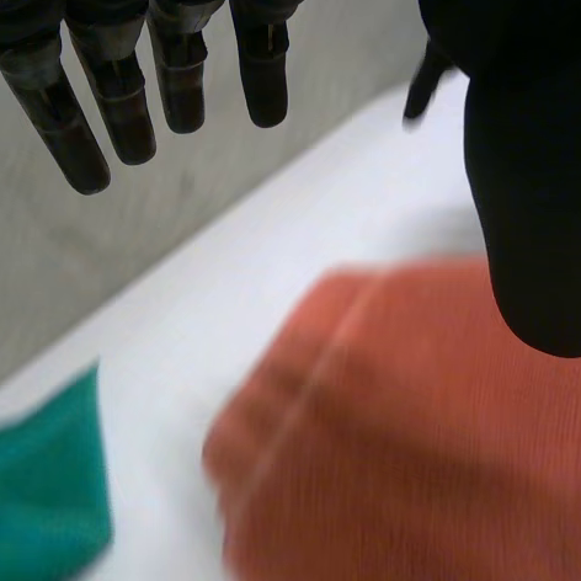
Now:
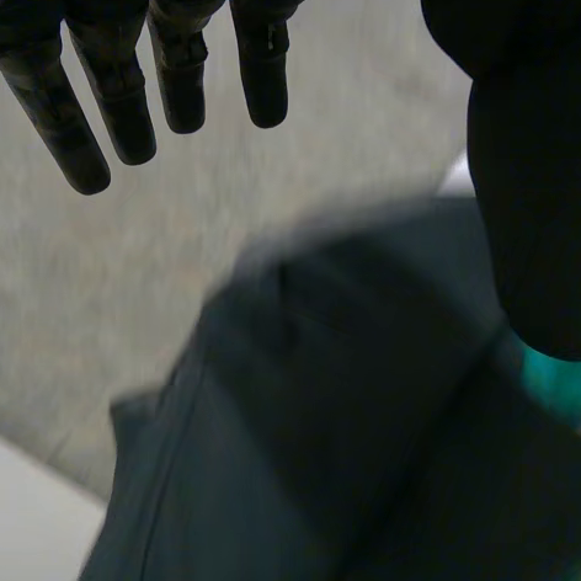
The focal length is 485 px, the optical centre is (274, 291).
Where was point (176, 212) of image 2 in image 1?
out of view
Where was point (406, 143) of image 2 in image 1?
[53, 285]
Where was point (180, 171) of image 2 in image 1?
out of view
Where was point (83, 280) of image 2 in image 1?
out of view
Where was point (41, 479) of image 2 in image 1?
out of view
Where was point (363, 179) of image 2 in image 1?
[0, 312]
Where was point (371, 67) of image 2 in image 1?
[24, 214]
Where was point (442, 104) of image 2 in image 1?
[95, 256]
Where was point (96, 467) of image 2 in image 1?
out of view
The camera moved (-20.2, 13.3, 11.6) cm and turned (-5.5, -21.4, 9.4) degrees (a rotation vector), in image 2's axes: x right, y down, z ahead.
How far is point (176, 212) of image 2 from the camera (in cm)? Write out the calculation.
Match in image 1: out of view, so can't triangulate
Depth ≈ 52.2 cm
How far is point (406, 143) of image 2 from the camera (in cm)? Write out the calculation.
Match in image 1: (53, 285)
Lens distortion: small
With the camera's turn undone = (53, 285) rotated by (5.5, 21.4, -9.4) degrees = (245, 260)
Shift in x = 245 - 406 = -161 px
Pixels from centre = 245 - 274 = -29 px
Depth = (focal length · move right - pixels from centre · move ahead) / shift = (485 · (-20.2) - (-29) · 11.6) / (-161) = (-9797 - (-336.4)) / (-161) = -9460.6 / (-161) = 58.8 cm
